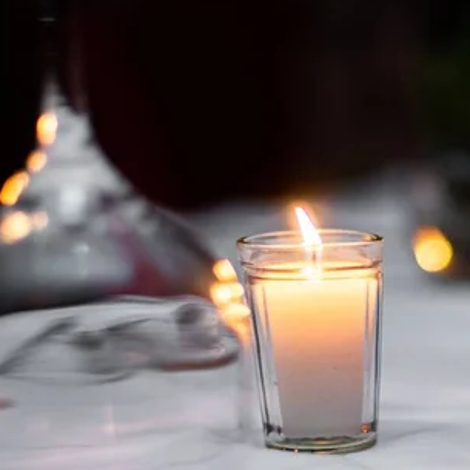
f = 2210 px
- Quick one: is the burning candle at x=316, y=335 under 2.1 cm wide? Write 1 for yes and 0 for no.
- 0
